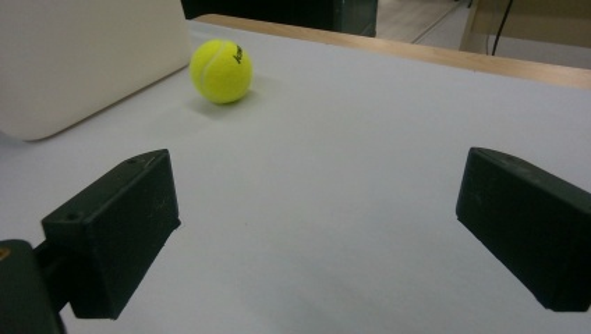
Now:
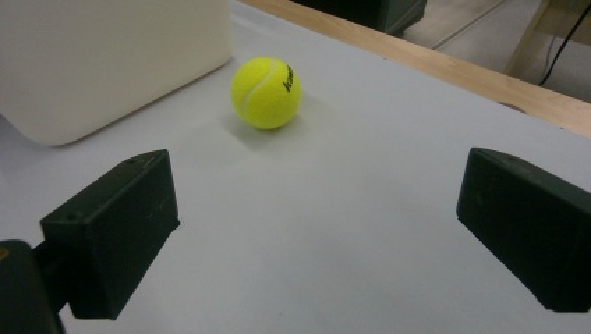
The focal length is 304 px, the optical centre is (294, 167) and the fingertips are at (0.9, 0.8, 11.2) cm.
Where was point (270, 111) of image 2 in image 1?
[225, 81]
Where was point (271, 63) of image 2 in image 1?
[221, 42]
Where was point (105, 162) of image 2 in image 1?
[83, 154]
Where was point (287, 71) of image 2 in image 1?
[237, 48]
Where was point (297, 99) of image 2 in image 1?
[249, 71]
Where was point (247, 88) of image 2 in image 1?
[203, 63]
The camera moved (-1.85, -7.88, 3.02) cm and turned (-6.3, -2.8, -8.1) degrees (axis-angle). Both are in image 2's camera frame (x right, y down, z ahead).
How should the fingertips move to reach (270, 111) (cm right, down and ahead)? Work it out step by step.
In image 1: (225, 81)
Lens distortion: small
Without the rotation = (225, 81) rotated by (6.3, 2.8, 8.1) degrees = (254, 36)
Shift in y = 36 - 111 = -75 px
Pixels from centre = 36 - 167 = -131 px
Depth = (focal length * move down - pixels from centre * move ahead) / shift = (304 * (-7.88) - (-131) * 3.02) / (-75) = (-2395.52 - (-395.62)) / (-75) = -1999.9 / (-75) = 26.7 cm
Right of the camera = (x - centre x) * depth / focal length = (270 - 294) * 26.7 / 304 = -2.1 cm
Down from the camera = (y - centre y) * depth / focal length = (111 - 167) * 26.7 / 304 = -4.9 cm
Offset = (right, down, depth) - fingertips = (-2.1, -4.9, 26.7) - (0.9, 0.8, 11.2) = (-3.0, -5.7, 15.5) cm
If I closed now, would that point be between the fingertips? no
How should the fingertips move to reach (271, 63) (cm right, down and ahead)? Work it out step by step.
In image 1: (221, 42)
Lens distortion: small
Without the rotation = (221, 42) rotated by (6.3, 2.8, 8.1) degrees = (254, -6)
Shift in y = -6 - 63 = -69 px
Pixels from centre = -6 - 167 = -173 px
Depth = (focal length * move down - pixels from centre * move ahead) / shift = (304 * (-7.88) - (-173) * 3.02) / (-69) = (-2395.52 - (-522.46)) / (-69) = -1873.06 / (-69) = 27.1 cm
Right of the camera = (x - centre x) * depth / focal length = (271 - 294) * 27.1 / 304 = -2.1 cm
Down from the camera = (y - centre y) * depth / focal length = (63 - 167) * 27.1 / 304 = -9.3 cm
Offset = (right, down, depth) - fingertips = (-2.1, -9.3, 27.1) - (0.9, 0.8, 11.2) = (-3.0, -10.1, 15.9) cm
If I closed now, would that point be between the fingertips? no
